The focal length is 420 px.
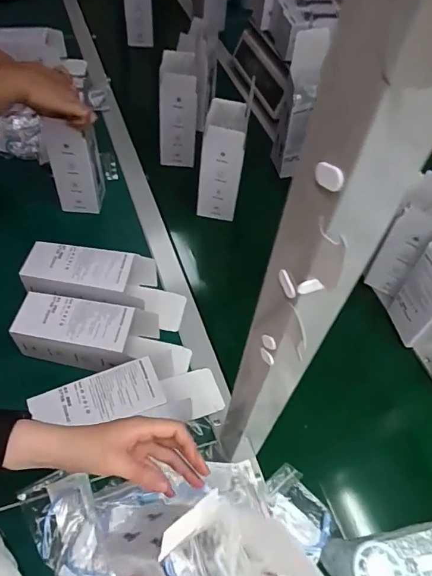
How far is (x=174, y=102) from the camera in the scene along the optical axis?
0.80 meters

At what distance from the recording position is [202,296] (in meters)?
1.00

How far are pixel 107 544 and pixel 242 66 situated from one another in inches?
43.86

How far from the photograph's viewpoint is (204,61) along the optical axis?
30.05 inches

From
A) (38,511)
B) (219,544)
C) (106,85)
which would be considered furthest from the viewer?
(106,85)

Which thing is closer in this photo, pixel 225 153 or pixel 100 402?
pixel 100 402

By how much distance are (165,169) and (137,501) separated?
0.67 metres

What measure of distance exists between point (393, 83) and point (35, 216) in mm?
813

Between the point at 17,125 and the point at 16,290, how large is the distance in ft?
1.18

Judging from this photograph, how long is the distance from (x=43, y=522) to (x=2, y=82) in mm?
577

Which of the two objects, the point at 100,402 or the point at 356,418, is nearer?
the point at 100,402

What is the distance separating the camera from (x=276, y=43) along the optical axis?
1017 mm

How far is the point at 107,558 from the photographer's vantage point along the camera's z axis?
17.96 inches

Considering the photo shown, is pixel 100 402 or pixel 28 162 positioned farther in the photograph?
pixel 28 162

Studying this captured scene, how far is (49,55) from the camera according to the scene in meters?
1.10

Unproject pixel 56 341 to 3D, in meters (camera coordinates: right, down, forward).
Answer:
(-0.219, 0.074, 0.565)

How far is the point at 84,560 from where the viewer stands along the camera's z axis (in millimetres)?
451

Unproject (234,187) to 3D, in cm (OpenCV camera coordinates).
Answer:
(3.2, -17.7, 76.4)

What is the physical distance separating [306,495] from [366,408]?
38.2cm

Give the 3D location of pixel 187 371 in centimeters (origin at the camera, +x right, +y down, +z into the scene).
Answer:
(-4.2, 12.4, 62.2)

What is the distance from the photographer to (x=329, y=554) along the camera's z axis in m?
0.48

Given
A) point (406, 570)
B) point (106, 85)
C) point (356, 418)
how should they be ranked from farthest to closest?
point (106, 85), point (356, 418), point (406, 570)

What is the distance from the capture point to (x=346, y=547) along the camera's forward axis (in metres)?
0.48
